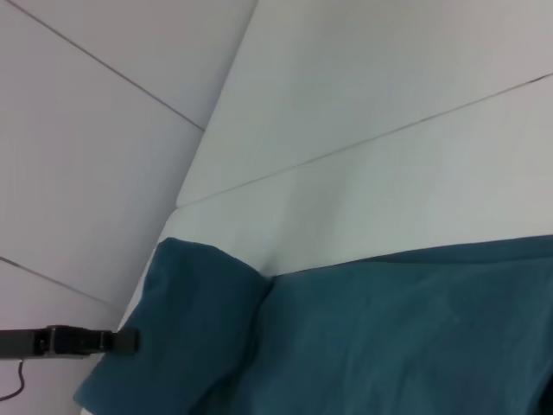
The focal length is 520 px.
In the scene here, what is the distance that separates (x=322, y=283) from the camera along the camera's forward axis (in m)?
0.509

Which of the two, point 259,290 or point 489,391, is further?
point 259,290

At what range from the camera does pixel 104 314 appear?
0.993 m

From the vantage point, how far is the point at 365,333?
422 millimetres

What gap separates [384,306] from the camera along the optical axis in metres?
0.422

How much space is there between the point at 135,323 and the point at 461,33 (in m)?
0.430

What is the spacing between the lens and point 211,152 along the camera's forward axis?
997 millimetres

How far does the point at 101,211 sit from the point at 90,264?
0.100 metres

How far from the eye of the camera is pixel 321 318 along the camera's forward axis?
1.582ft

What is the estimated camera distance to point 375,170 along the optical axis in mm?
539

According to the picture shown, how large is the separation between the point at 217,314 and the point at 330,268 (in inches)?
4.71

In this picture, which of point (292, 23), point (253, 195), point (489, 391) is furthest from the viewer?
point (292, 23)

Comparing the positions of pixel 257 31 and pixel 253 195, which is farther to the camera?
pixel 257 31

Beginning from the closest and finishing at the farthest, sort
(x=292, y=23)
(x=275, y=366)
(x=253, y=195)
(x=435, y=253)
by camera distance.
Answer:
(x=435, y=253), (x=275, y=366), (x=253, y=195), (x=292, y=23)

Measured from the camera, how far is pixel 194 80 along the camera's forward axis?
1.110 meters

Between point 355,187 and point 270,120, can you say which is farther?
point 270,120

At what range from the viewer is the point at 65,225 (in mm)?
957

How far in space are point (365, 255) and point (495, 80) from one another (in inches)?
7.52

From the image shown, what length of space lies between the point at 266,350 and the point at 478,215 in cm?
23.8

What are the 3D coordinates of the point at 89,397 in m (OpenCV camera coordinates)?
(-0.167, 0.162, 0.458)

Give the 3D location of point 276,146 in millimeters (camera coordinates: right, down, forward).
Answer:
(-9, -94, 768)

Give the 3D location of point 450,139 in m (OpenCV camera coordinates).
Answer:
(0.151, -0.063, 0.471)

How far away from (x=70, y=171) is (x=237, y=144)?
316 millimetres
